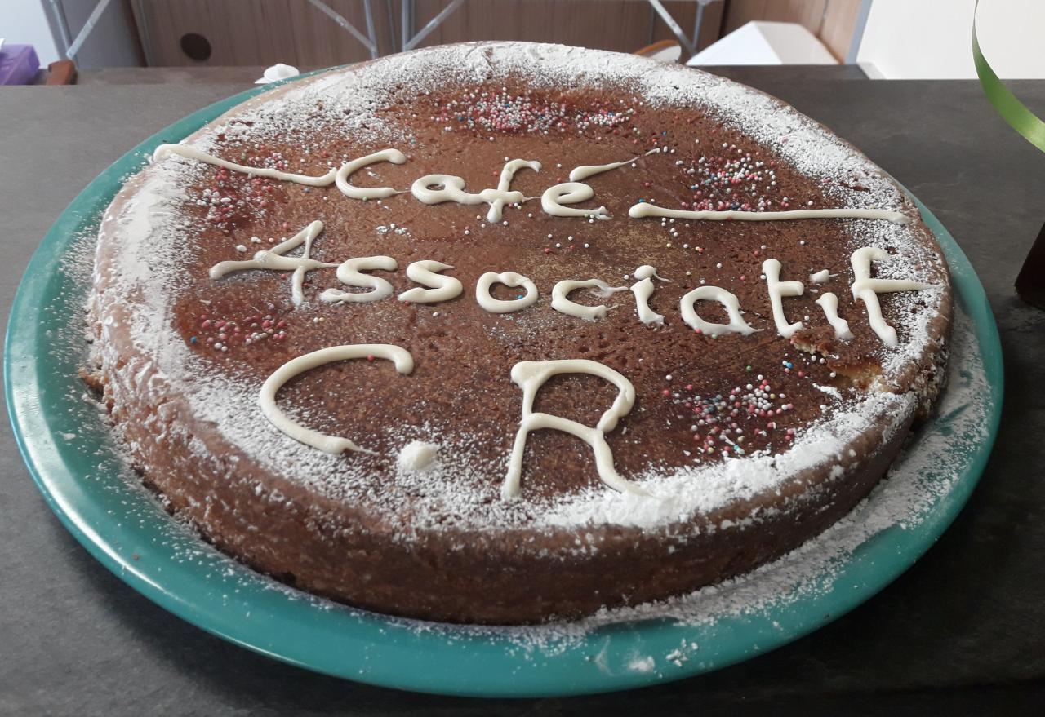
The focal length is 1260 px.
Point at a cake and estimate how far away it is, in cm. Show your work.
Location: (512, 331)
Opposite edges: (98, 337), (944, 325)
Size in pixels = √((944 - 98)² + (337 - 325)²) = 846 px
True size ≈ 28.0 cm
Depth = focal length × true size / size in pixels = 1260 × 28.0 / 846 = 41.7 cm
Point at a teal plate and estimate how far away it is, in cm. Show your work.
Location: (451, 650)
Opposite edges: (26, 460), (911, 563)
Size in pixels = √((911 - 26)² + (563 - 460)²) = 891 px
True size ≈ 26.1 cm
Depth = focal length × true size / size in pixels = 1260 × 26.1 / 891 = 36.9 cm
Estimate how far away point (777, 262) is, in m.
0.450
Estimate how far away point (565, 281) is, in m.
0.436
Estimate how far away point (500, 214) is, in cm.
46.7
